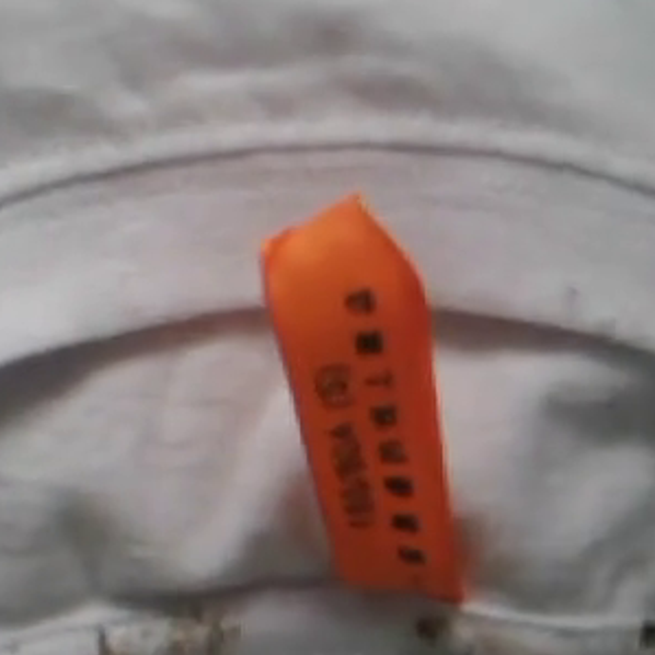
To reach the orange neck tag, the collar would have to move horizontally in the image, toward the right.
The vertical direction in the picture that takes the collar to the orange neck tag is up.
